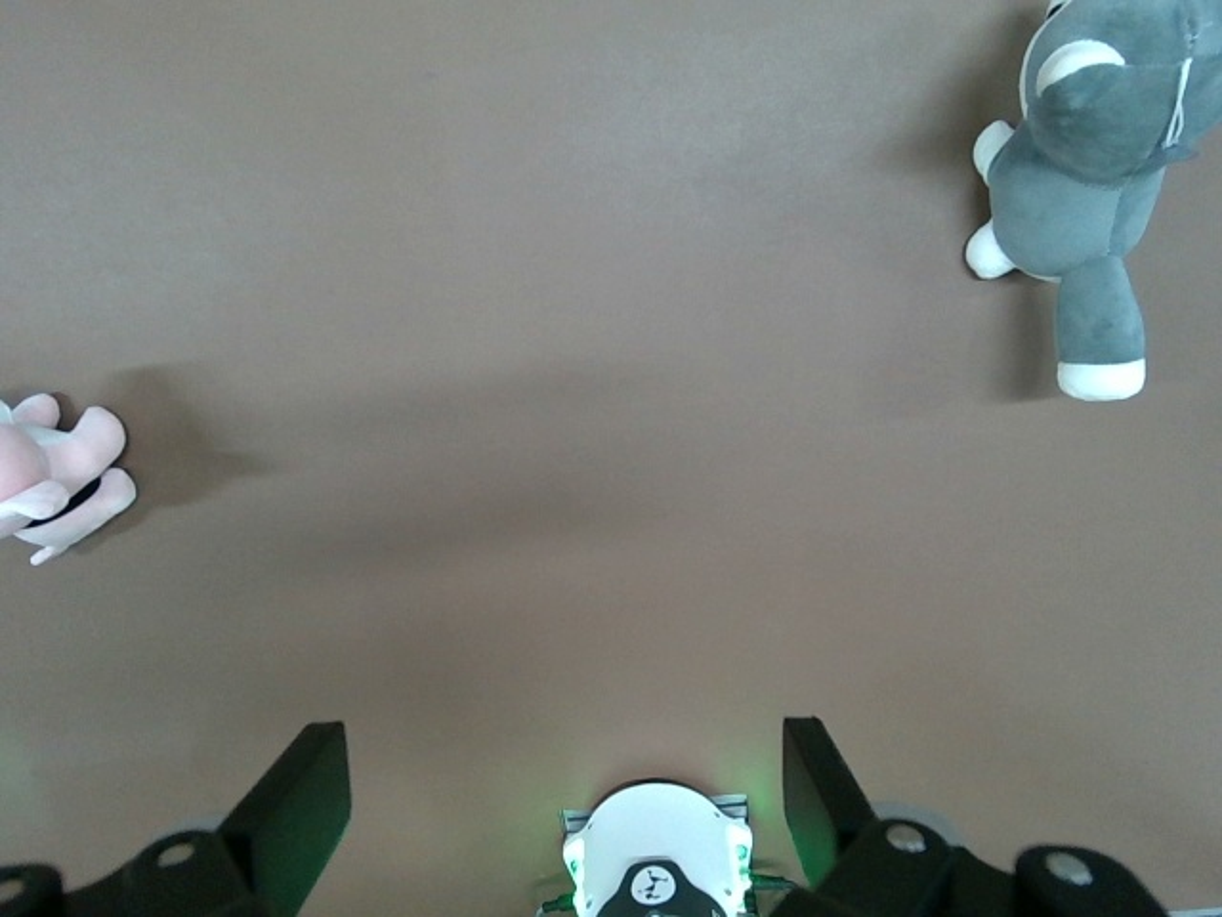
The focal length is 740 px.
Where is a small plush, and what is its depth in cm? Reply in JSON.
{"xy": [1121, 75], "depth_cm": 39.9}
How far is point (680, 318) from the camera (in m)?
0.591
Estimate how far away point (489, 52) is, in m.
0.538
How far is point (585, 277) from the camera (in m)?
0.583
